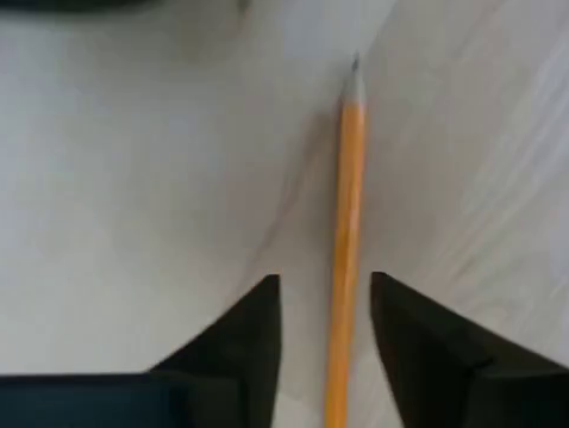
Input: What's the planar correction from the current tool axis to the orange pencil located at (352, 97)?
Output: 1 centimeter to the right / 5 centimeters up
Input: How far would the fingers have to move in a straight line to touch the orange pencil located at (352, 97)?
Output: 5 centimeters
